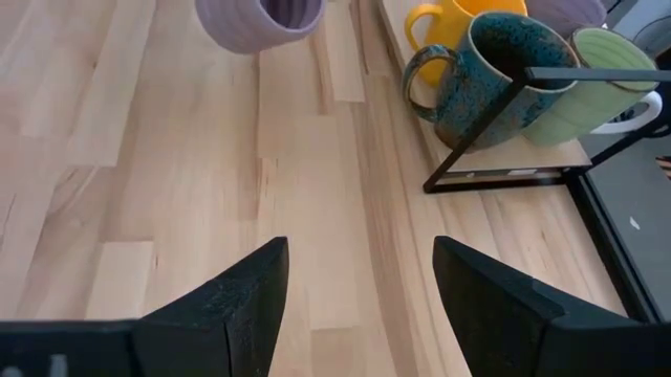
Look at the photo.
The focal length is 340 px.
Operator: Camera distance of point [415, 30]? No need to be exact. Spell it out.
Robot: seventeen inches
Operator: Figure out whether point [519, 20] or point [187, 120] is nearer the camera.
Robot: point [519, 20]
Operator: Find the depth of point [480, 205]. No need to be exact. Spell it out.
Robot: sixteen inches
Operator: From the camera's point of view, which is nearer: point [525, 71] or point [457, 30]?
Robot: point [525, 71]
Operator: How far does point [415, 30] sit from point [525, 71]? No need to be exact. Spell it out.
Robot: nine inches
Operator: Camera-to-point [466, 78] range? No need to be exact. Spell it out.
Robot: eleven inches
